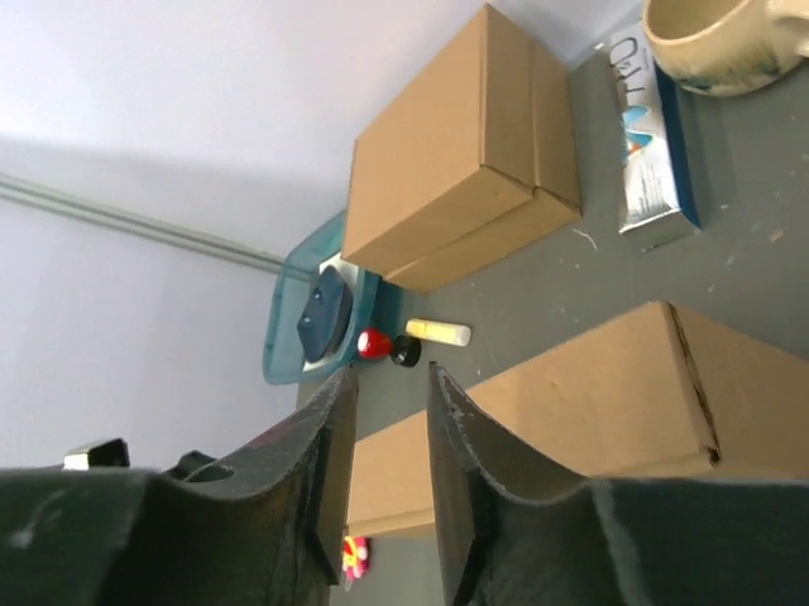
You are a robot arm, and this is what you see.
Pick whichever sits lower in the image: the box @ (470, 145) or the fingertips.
the fingertips

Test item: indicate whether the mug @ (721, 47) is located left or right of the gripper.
right

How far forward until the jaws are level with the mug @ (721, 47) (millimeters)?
244

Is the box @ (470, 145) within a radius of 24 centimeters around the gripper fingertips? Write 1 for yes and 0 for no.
0

